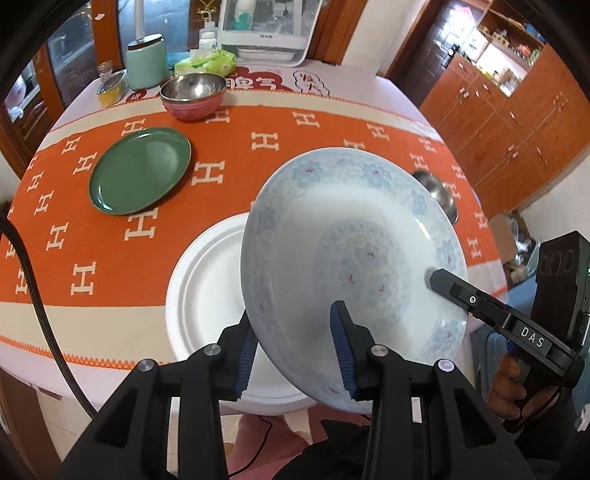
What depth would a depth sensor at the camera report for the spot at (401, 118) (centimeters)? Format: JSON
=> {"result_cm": 51.3}
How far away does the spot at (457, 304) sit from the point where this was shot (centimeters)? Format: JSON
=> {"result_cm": 14.0}
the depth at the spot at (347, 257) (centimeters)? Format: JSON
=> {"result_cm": 15.0}
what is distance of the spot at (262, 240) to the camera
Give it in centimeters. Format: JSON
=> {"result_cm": 12.1}
